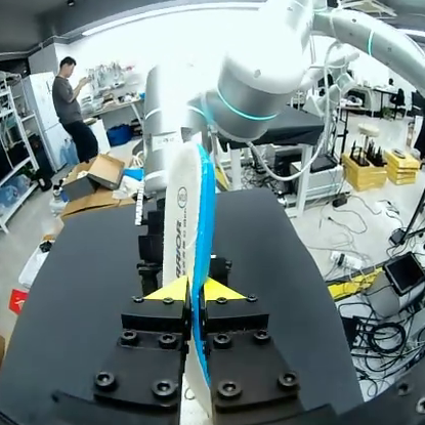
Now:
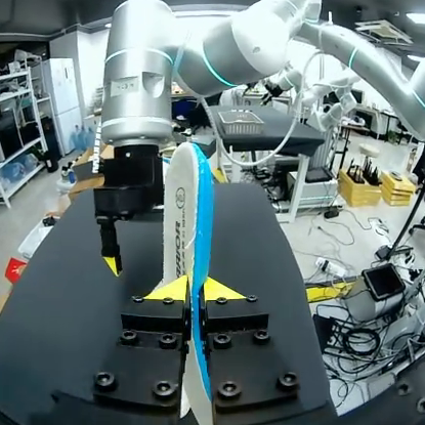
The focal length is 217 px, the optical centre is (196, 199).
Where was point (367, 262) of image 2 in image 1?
[382, 249]
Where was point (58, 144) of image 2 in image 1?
[49, 161]
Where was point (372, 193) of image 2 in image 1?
[377, 174]
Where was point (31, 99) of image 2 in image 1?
[15, 119]
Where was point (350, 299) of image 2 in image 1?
[373, 295]
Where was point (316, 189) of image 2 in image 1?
[322, 178]
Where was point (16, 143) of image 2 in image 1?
[6, 166]
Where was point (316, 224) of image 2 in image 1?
[326, 215]
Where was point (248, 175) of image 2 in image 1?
[248, 170]
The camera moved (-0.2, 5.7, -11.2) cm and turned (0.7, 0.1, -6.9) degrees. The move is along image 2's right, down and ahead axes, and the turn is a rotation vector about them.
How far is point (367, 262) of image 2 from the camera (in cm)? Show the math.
Match in image 1: (382, 249)
Lens distortion: too large to triangulate
Depth ~ 123.3 cm
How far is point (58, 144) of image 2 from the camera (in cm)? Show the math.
Match in image 1: (49, 161)
Lens distortion: too large to triangulate
Depth ~ 324.8 cm
